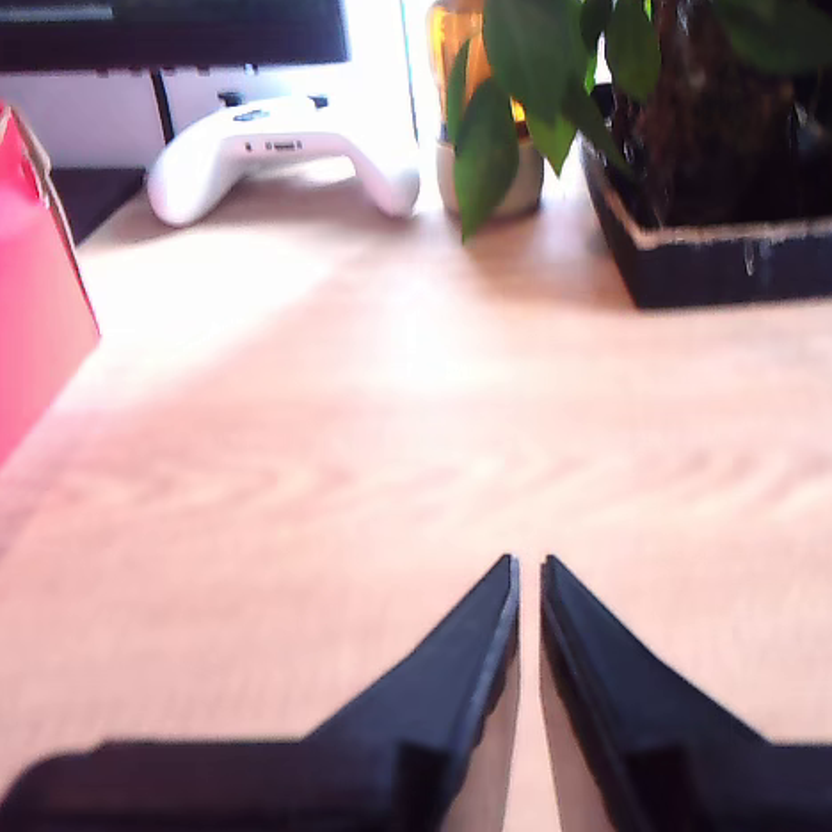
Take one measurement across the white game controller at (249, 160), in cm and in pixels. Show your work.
True size: about 13.6 cm
Edge pixels: (152, 165), (390, 154)
Size in the image = sqrt((390 - 152)^2 + (165 - 154)^2) = 238 px
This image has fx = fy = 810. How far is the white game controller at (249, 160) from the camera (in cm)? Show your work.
Depth = focal length * true size / size in the image = 810 * 13.6 / 238 = 46.3 cm
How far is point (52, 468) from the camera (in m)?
0.309
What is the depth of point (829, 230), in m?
0.353
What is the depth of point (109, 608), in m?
0.255
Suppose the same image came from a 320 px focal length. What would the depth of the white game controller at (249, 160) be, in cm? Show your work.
Depth = focal length * true size / size in the image = 320 * 13.6 / 238 = 18.3 cm
